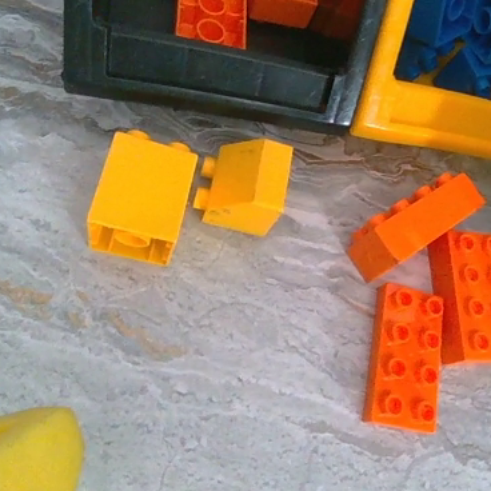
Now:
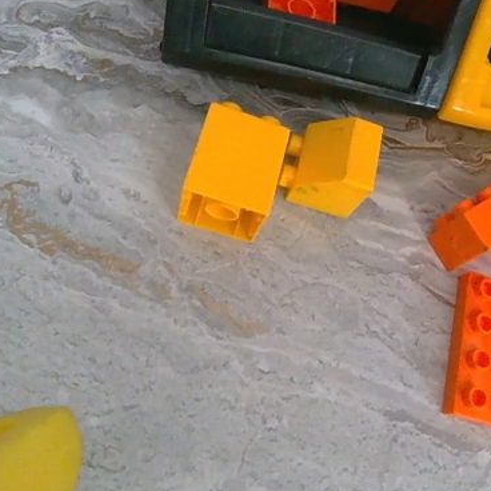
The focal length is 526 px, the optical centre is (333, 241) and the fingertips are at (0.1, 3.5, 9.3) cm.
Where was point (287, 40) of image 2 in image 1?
[193, 66]
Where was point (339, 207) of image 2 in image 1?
[255, 226]
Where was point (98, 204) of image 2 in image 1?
[5, 237]
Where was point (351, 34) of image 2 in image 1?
[257, 57]
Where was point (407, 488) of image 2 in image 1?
out of view
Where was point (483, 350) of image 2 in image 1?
[399, 358]
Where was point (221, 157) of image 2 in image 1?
[126, 187]
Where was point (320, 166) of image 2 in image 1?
[231, 188]
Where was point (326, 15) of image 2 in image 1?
[236, 36]
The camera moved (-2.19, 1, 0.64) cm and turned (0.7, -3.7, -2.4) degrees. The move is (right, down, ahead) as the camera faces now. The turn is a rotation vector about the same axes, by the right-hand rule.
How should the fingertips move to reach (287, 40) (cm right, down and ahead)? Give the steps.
Same point in image 1: (193, 66)
Lens distortion: small
Without the rotation = (193, 66) rotated by (-0.7, 3.7, 2.4) degrees = (236, 71)
Parallax in x = 236 − 287 = -51 px
Pixels from centre = 236 − 333 = -97 px
Depth = (focal length × move right − pixels from centre × move ahead) ÷ parallax = (526 × (-2.19) − (-97) × 0.64) ÷ (-51) = (-1151.94 − (-62.08)) ÷ (-51) = -1089.86 ÷ (-51) = 21.4 cm
Right of the camera = (x − centre x) × depth ÷ focal length = (287 − 333) × 21.4 ÷ 526 = -1.9 cm
Down from the camera = (y − centre y) × depth ÷ focal length = (40 − 241) × 21.4 ÷ 526 = -8.2 cm
From the fingertips = (right, down, depth) − fingertips = (-1.9, -8.2, 21.4) − (0.1, 3.5, 9.3) = (-2.0, -11.7, 12.1) cm
Between the fingers? no
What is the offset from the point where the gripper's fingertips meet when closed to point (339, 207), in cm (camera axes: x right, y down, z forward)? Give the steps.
Same point in image 1: (255, 226)
Lens distortion: small
Without the rotation = (255, 226) rotated by (-0.7, 3.7, 2.4) degrees = (290, 230)
Parallax in x = 290 − 339 = -49 px
Pixels from centre = 290 − 333 = -43 px
Depth = (focal length × move right − pixels from centre × move ahead) ÷ parallax = (526 × (-2.19) − (-43) × 0.64) ÷ (-49) = (-1151.94 − (-27.52)) ÷ (-49) = -1124.42 ÷ (-49) = 22.9 cm
Right of the camera = (x − centre x) × depth ÷ focal length = (339 − 333) × 22.9 ÷ 526 = 0.3 cm
Down from the camera = (y − centre y) × depth ÷ focal length = (207 − 241) × 22.9 ÷ 526 = -1.5 cm
From the fingertips = (right, down, depth) − fingertips = (0.3, -1.5, 22.9) − (0.1, 3.5, 9.3) = (0.2, -5.0, 13.6) cm
Between the fingers? no
